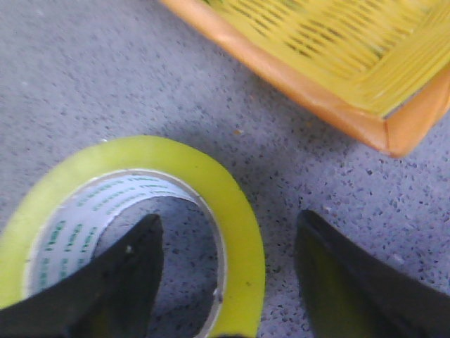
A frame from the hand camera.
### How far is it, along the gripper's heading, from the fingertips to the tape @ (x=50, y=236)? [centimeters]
about 3 cm

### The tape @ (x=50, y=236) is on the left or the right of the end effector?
left

